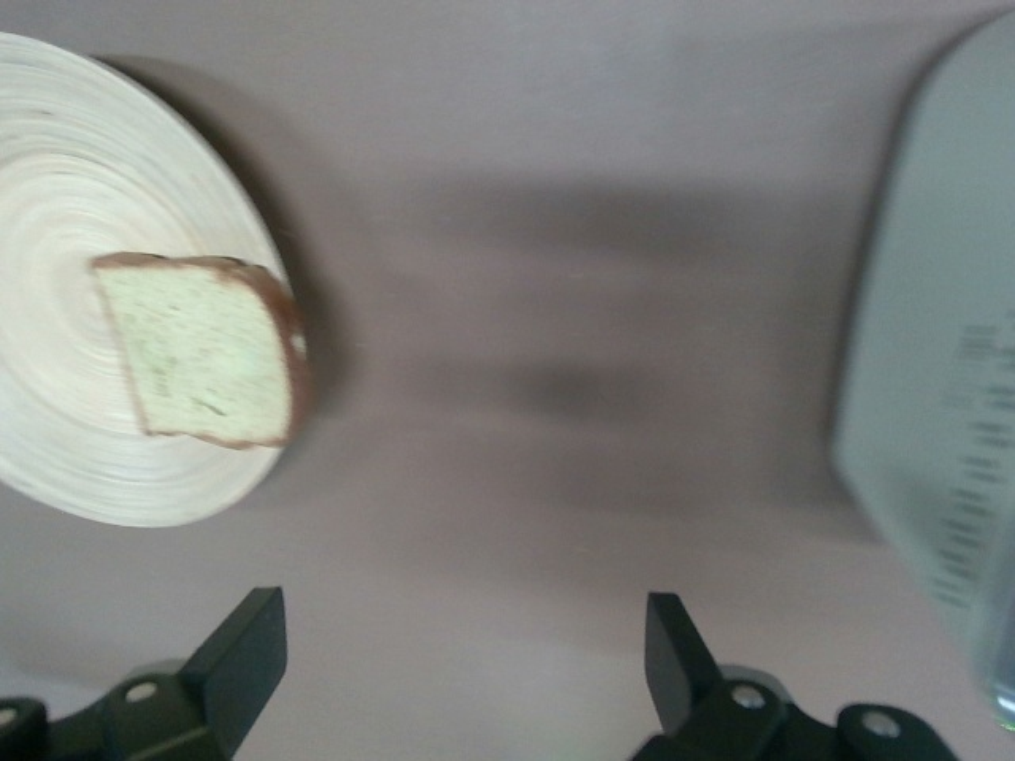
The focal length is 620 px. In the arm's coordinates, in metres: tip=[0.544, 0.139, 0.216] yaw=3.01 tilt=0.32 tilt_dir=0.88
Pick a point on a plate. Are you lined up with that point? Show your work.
Plate: at (80, 160)
Spot straight below the gripper: (552, 345)
Offset right in the image ≈ -0.272 m
Offset up in the image ≈ 0.106 m
Image right, in the arm's axes = (cos(yaw), sin(yaw)) = (cos(3.01), sin(3.01)) = (-0.991, 0.131)
Image up, in the arm's axes = (-sin(yaw), cos(yaw)) = (-0.131, -0.991)
Move = offset right × image right + offset up × image up = -0.272 × (-0.991, 0.131) + 0.106 × (-0.131, -0.991) = (0.256, -0.141) m
Target = tip + move = (0.544, 0.139) + (0.256, -0.141) = (0.800, -0.002) m
Distance to move = √(0.256² + (-0.141)²) = 0.292 m
Lined up (within 0.02 m)? 0.292 ≥ 0.02, so no
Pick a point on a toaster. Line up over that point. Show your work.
Toaster: at (944, 428)
Spot straight below the gripper: (552, 345)
Offset right in the image ≈ 0.159 m
Offset up in the image ≈ 0.013 m, after correcting for the viewing angle (in raw pixels, the point is below the landing spot)
Image right, in the arm's axes = (cos(yaw), sin(yaw)) = (cos(3.01), sin(3.01)) = (-0.991, 0.131)
Image up, in the arm's axes = (-sin(yaw), cos(yaw)) = (-0.131, -0.991)
Move = offset right × image right + offset up × image up = 0.159 × (-0.991, 0.131) + 0.013 × (-0.131, -0.991) = (-0.159, 0.008) m
Target = tip + move = (0.544, 0.139) + (-0.159, 0.008) = (0.385, 0.147) m
Distance to move = √((-0.159)² + 0.008²) = 0.159 m
Lined up already (within 0.02 m)? 0.159 ≥ 0.02, so no
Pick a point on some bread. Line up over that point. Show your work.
Bread: at (199, 351)
Spot straight below the gripper: (552, 345)
Offset right in the image ≈ -0.205 m
Offset up in the image ≈ 0.000 m
Image right, in the arm's axes = (cos(yaw), sin(yaw)) = (cos(3.01), sin(3.01)) = (-0.991, 0.131)
Image up, in the arm's axes = (-sin(yaw), cos(yaw)) = (-0.131, -0.991)
Move = offset right × image right + offset up × image up = -0.205 × (-0.991, 0.131) + 0.000 × (-0.131, -0.991) = (0.203, -0.027) m
Target = tip + move = (0.544, 0.139) + (0.203, -0.027) = (0.747, 0.112) m
Distance to move = √(0.203² + (-0.027)²) = 0.205 m
Lined up already (within 0.02 m)? 0.205 ≥ 0.02, so no
